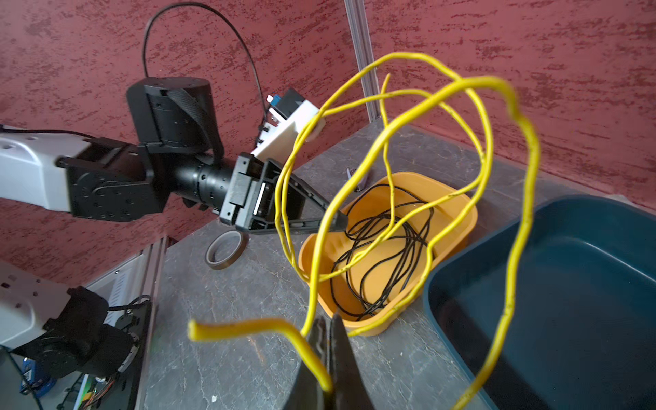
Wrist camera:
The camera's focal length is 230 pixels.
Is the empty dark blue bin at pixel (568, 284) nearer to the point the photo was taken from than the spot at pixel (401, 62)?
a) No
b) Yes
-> b
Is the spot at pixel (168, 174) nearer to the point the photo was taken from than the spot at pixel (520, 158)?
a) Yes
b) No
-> a
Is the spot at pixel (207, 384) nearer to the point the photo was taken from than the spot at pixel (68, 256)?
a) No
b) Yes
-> b
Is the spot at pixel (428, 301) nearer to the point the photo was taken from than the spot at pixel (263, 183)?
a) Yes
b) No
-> b
